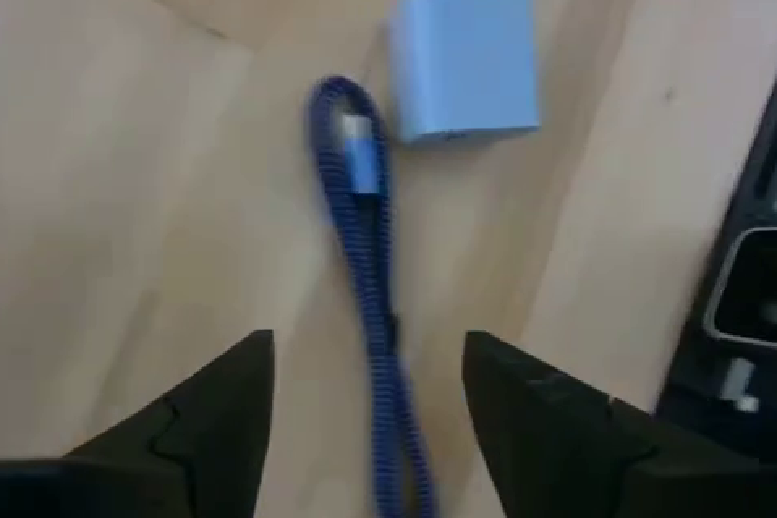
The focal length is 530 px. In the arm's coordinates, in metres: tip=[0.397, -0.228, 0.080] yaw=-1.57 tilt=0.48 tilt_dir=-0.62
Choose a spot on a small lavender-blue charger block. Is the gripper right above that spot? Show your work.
Small lavender-blue charger block: at (465, 60)
Spot straight below the gripper: (300, 330)
Error right in the picture: about 0.043 m
Error up in the picture: about 0.081 m
Picture right, in the arm's axes = (cos(yaw), sin(yaw)) = (cos(-1.57), sin(-1.57)) = (0.001, -1.000)
Picture up, in the arm's axes = (-sin(yaw), cos(yaw)) = (1.000, 0.001)
Move = error right * picture right + error up * picture up = 0.043 * (0.001, -1.000) + 0.081 * (1.000, 0.001) = (0.081, -0.043) m
New position = tip + move = (0.397, -0.228) + (0.081, -0.043) = (0.478, -0.271) m
Length of the move = sqrt(0.081^2 + (-0.043)^2) = 0.092 m
Lined up (within 0.02 m)? 0.092 >= 0.02, so no
